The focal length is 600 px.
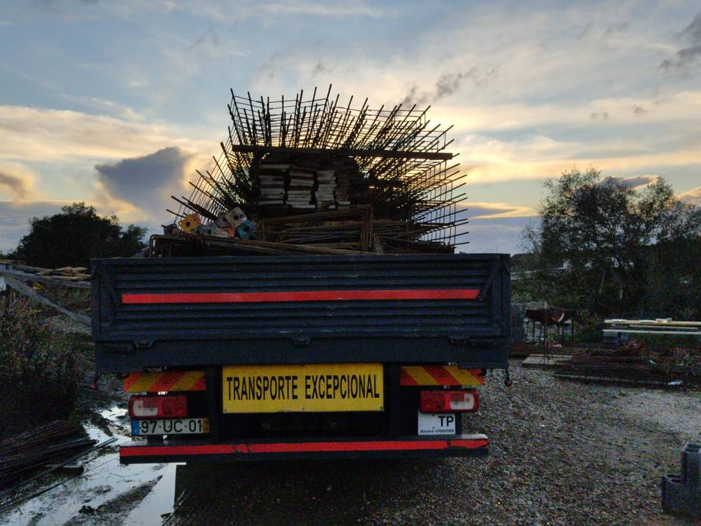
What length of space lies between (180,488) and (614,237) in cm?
2044

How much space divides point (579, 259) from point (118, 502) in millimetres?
20923

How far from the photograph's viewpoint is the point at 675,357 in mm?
11277

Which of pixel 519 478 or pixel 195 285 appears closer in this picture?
pixel 195 285

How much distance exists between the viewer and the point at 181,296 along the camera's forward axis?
4195mm

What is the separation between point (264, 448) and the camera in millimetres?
4259

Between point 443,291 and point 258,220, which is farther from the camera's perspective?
point 258,220

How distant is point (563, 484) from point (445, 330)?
6.80ft

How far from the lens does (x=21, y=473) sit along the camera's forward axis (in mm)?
5565

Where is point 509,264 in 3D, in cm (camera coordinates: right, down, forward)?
(113, 1, 434)

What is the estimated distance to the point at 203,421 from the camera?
4.47 metres

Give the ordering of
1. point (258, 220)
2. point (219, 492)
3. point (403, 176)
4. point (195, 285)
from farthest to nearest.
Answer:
point (403, 176), point (258, 220), point (219, 492), point (195, 285)

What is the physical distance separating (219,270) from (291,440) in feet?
4.38

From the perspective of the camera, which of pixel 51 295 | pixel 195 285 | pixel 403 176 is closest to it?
pixel 195 285

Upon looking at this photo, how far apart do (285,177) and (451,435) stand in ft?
17.1

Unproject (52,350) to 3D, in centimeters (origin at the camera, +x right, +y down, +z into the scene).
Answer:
(-391, 115, 772)

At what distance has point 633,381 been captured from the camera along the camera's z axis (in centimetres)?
1089

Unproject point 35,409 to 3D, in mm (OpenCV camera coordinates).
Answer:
(-3803, 1764, 7119)

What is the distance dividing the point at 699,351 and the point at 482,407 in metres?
7.25

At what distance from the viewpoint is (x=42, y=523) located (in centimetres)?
457

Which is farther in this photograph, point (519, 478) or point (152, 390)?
point (519, 478)

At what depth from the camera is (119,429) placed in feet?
23.9

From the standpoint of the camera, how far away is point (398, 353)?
170 inches
